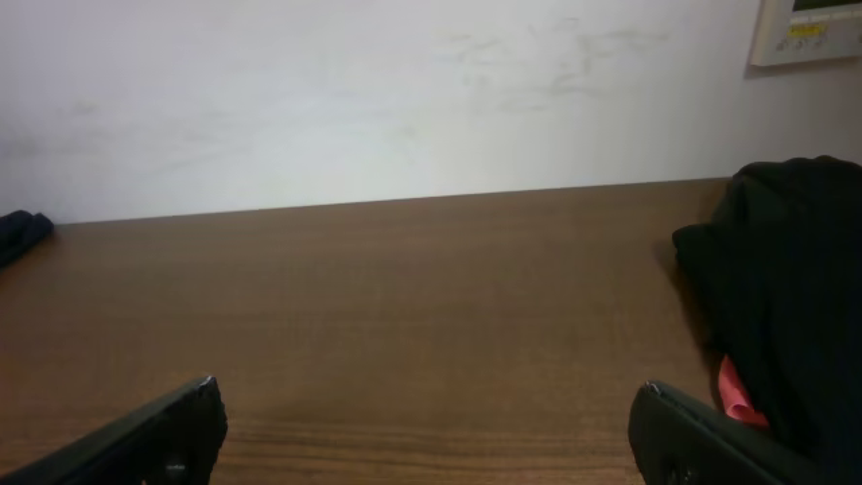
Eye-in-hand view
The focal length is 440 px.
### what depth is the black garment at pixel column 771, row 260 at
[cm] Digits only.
36.5

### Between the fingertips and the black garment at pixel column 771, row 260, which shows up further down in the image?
the fingertips

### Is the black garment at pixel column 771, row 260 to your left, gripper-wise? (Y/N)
N

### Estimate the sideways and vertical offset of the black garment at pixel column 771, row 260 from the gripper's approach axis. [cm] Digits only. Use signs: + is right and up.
(28.8, -9.5)

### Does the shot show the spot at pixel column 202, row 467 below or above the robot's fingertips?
below

